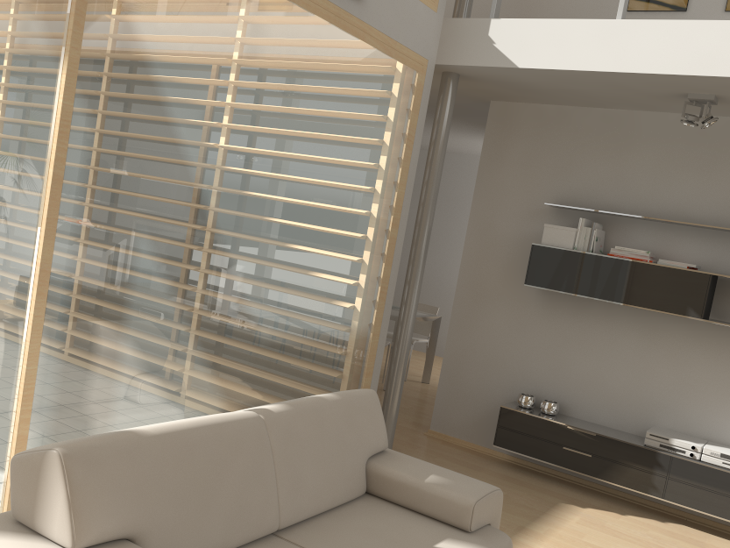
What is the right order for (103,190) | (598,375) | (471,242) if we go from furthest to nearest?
1. (471,242)
2. (598,375)
3. (103,190)

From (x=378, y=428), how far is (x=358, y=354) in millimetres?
1501

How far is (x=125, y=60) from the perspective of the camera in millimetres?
3033

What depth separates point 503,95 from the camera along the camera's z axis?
582 centimetres

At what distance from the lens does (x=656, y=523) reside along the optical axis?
5074 mm

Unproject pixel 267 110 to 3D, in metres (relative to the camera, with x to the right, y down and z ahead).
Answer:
(-0.48, -0.80, 3.81)

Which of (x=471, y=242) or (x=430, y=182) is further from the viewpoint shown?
(x=471, y=242)

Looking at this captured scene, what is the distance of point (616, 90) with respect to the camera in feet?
16.5

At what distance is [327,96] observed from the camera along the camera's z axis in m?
4.20

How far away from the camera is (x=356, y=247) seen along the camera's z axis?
4735 mm

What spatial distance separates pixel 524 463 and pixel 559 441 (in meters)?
0.52

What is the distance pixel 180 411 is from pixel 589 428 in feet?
9.97

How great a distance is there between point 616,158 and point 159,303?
3611mm

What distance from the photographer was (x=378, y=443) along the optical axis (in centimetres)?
349

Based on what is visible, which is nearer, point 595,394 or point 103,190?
point 103,190

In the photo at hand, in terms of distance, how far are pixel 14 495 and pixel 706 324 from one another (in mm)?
4517

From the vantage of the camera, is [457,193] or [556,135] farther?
[457,193]

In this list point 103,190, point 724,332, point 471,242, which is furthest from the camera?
point 471,242

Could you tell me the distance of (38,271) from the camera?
113 inches

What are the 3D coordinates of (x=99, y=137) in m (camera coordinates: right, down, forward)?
(-1.03, -0.53, 2.99)

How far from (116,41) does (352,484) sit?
2.02 m

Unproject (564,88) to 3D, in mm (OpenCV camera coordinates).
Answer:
(1331, -1232, 5246)

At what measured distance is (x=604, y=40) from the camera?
459 centimetres
